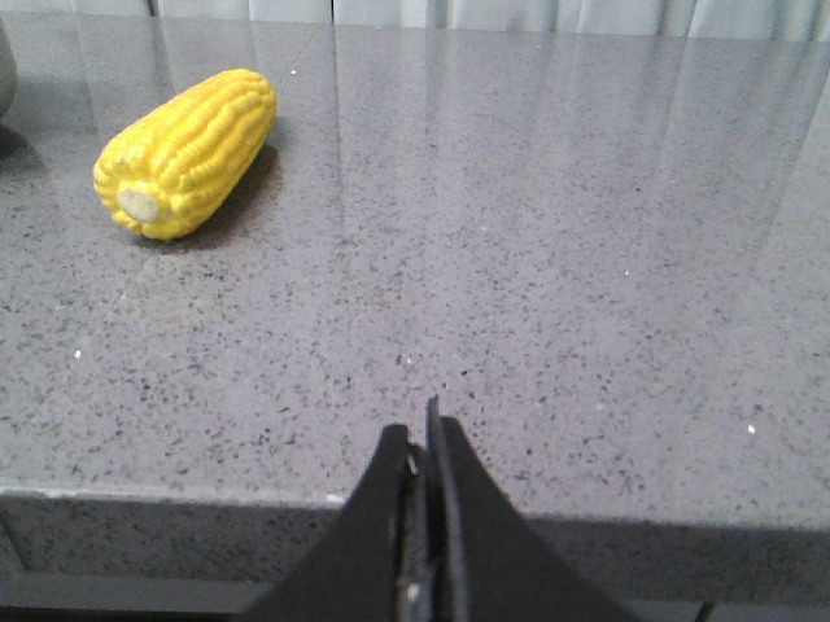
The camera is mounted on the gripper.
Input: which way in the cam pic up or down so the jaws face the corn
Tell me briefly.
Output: Up in the wrist-cam view.
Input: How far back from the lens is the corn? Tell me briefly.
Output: Close to 26.8 centimeters.
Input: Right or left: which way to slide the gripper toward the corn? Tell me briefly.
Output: Going by the photo, left.
